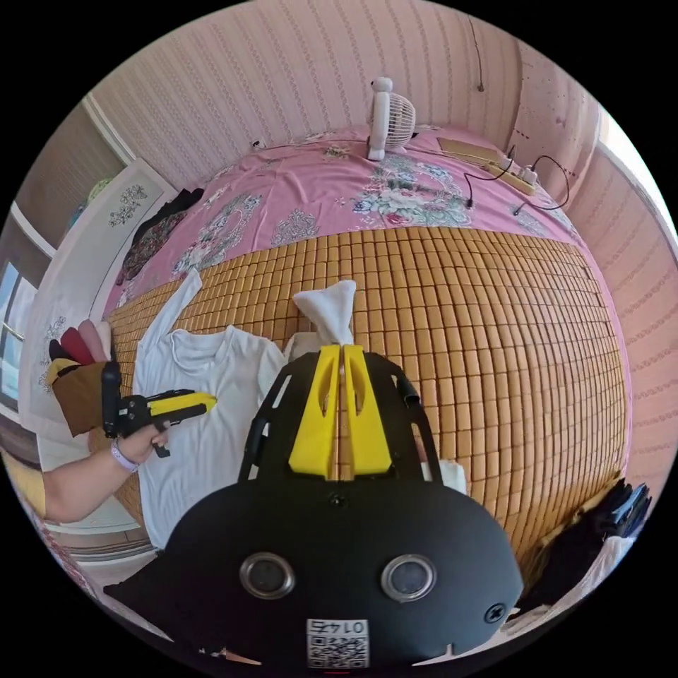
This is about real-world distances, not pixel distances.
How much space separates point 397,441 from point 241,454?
29.3cm

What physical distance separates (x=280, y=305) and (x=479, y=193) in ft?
1.878

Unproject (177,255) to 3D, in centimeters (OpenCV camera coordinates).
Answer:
(-55.6, -31.8, 51.4)

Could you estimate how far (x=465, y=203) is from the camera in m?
0.336

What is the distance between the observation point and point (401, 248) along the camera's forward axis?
32.3 centimetres

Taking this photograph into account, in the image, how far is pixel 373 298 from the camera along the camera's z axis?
30.1cm

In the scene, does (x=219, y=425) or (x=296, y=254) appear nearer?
(x=219, y=425)

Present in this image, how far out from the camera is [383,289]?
0.991 feet

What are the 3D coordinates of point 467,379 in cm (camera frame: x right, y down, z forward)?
(17.8, 4.5, 23.4)

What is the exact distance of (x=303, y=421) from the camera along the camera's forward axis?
0.072 metres

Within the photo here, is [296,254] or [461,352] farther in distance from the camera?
[296,254]

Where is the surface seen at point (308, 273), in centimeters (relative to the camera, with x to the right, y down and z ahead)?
(-5.1, -13.1, 34.2)

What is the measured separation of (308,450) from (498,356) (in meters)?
0.299

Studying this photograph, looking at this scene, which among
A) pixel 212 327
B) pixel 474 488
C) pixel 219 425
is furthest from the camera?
pixel 212 327

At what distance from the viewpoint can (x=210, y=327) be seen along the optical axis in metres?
0.352

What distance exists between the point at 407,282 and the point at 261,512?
32.8 cm

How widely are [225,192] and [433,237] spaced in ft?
2.773

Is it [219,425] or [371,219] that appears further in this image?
[371,219]

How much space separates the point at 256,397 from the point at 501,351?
0.377 m

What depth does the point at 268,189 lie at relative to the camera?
20.09 inches

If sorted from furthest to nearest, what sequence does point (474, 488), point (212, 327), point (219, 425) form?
point (212, 327), point (219, 425), point (474, 488)

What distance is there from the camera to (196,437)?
0.284m

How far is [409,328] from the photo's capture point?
0.274m
